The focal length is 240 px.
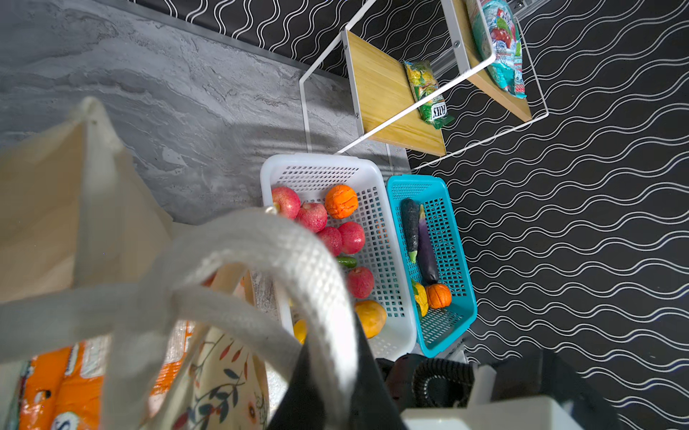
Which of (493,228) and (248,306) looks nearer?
(248,306)

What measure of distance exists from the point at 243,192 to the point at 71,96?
237mm

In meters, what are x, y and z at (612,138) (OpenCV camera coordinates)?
(0.543, -0.116, 0.477)

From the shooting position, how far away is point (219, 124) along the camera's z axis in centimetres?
42.1

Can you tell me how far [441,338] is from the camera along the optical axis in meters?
0.515

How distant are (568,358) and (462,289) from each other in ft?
0.780

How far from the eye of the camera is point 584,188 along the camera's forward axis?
0.509m

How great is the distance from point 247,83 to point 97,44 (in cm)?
21.1

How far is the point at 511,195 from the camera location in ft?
1.995

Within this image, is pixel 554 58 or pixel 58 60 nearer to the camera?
pixel 58 60

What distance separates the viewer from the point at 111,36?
0.351 metres

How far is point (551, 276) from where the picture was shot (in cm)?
55.4

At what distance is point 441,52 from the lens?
0.703 m

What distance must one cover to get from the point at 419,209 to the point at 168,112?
60.1cm

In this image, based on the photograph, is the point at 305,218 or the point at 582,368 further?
the point at 582,368

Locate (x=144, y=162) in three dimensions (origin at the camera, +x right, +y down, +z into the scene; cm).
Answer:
(-27.4, -5.2, 34.1)

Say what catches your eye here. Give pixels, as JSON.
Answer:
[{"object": "white strap handle", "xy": [261, 242]}]

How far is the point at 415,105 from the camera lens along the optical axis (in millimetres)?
338
